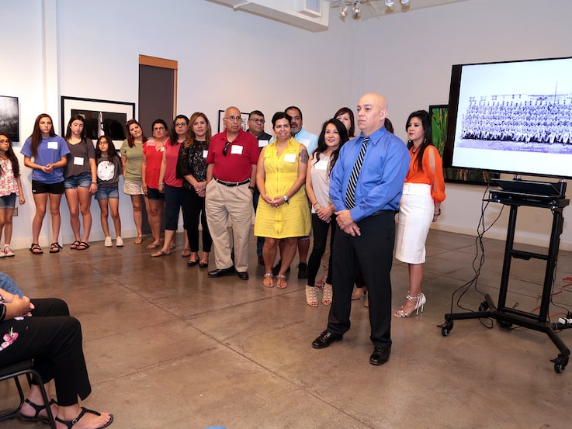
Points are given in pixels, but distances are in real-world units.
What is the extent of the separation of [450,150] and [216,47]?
487 centimetres

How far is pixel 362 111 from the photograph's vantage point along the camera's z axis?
3058mm

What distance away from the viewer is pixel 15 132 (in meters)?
5.76

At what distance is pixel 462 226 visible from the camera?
860cm

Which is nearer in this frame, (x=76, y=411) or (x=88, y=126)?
(x=76, y=411)

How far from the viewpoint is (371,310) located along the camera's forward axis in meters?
3.18

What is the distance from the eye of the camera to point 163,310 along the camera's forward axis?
3957 millimetres

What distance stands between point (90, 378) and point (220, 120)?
5584 millimetres

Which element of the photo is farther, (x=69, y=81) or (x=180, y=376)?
(x=69, y=81)

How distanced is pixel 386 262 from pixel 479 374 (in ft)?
3.13

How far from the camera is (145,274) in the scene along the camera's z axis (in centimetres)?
503

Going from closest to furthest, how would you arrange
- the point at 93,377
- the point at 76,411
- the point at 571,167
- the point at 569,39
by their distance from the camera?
the point at 76,411, the point at 93,377, the point at 571,167, the point at 569,39

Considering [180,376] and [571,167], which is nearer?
[180,376]

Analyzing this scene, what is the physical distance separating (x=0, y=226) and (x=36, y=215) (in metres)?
0.41

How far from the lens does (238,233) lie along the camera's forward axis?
4876 millimetres

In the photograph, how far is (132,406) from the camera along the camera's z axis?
253 centimetres

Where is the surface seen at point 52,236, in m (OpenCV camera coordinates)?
(-3.10, 0.29, 6.12)

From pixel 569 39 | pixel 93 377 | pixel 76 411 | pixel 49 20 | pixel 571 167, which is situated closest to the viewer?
pixel 76 411

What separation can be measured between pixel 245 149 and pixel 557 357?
10.7ft

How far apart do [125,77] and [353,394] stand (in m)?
5.63

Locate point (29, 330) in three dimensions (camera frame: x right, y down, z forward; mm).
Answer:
(-1123, 509, 2019)

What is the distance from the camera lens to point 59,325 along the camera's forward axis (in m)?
2.09

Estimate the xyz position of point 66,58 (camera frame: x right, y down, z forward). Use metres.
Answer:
(-2.88, -2.05, 6.05)
